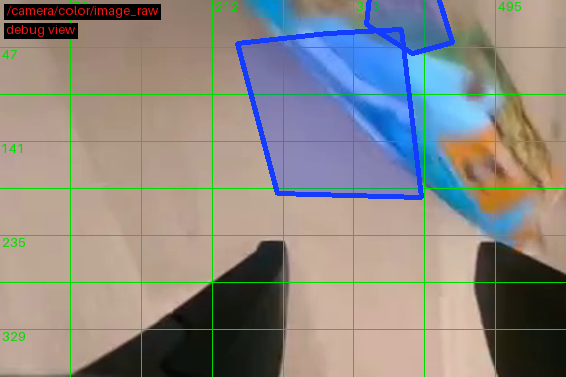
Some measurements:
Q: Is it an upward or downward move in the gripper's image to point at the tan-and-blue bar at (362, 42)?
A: up
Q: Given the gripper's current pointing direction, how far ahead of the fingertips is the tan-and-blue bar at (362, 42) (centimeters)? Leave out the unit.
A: 4.1
